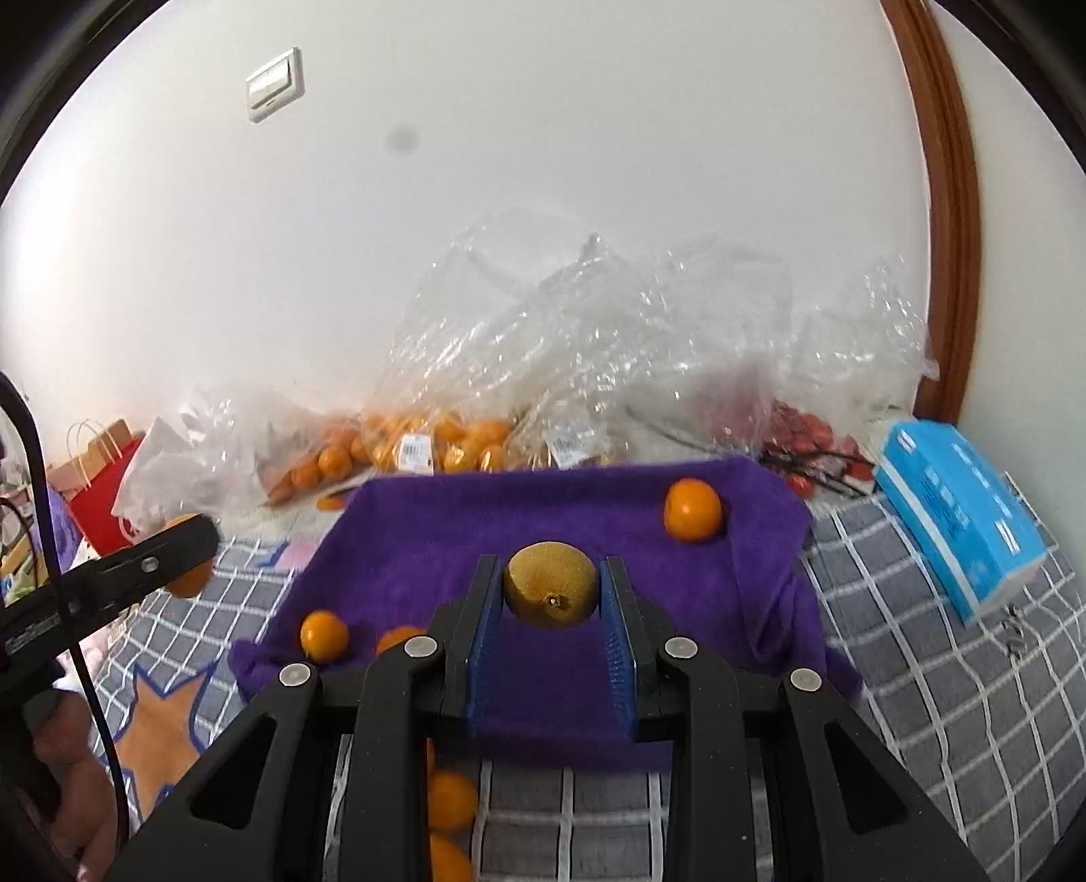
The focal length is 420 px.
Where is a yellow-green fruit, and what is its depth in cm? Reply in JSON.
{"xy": [552, 589], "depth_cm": 10.7}
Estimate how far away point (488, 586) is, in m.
0.10
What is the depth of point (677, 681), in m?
0.07
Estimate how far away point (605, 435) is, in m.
0.34
